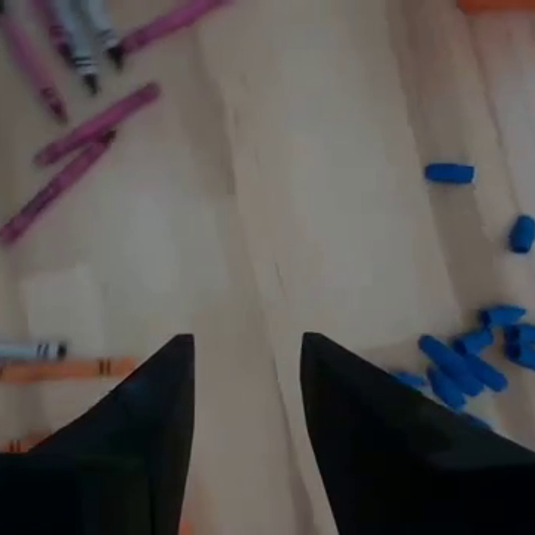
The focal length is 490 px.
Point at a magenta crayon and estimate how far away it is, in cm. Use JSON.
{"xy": [86, 133], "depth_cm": 27.9}
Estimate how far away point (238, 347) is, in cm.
27.7
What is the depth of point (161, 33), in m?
0.285
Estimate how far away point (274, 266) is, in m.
0.280
